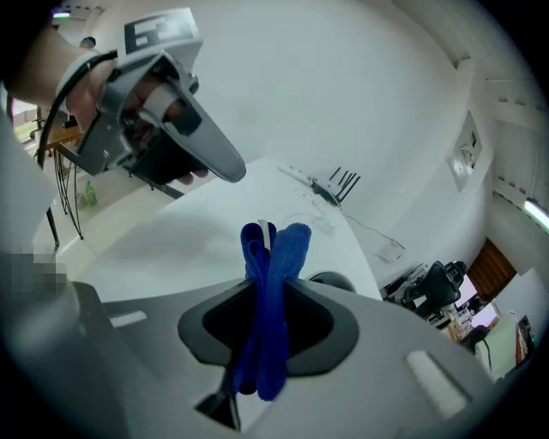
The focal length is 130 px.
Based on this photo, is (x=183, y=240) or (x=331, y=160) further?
(x=331, y=160)

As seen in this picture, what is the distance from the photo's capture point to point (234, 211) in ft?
0.985

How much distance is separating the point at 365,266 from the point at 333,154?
0.758 m

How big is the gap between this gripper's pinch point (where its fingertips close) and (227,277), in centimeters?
10.2

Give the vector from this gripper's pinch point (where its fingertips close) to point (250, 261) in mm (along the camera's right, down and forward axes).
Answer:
(-13, -12, 4)

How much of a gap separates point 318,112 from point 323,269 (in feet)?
2.986

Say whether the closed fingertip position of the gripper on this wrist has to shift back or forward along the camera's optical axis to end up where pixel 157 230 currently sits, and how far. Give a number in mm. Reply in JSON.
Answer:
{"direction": "forward", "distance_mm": 63}

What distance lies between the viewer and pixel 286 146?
2.750ft

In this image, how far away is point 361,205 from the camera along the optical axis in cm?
98.4

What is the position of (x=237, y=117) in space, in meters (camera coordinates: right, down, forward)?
(-0.253, -0.678, 0.761)

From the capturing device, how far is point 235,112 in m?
0.741

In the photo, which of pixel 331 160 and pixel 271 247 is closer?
pixel 271 247

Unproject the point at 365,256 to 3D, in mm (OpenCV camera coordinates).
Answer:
(833, 374, 1003)

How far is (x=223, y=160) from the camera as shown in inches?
3.87

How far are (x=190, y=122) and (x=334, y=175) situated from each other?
1.001m

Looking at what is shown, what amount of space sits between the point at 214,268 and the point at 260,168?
0.562 m

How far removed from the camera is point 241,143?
85.7 centimetres

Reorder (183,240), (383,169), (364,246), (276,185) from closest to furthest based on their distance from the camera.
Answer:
(183,240)
(276,185)
(383,169)
(364,246)

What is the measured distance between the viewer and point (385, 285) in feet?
4.005

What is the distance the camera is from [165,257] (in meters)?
0.149

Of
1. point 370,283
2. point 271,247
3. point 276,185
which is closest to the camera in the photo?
point 271,247

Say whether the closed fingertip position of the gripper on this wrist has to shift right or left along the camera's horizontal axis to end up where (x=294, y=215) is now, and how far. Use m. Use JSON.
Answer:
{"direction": "right", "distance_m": 0.076}

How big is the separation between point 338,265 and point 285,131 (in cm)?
84.8

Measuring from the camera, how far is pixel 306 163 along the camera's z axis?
2.907ft

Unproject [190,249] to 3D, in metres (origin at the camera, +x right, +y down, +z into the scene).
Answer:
(-0.129, 0.054, 0.180)

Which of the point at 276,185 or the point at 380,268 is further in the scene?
the point at 380,268

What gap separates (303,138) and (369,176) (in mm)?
585
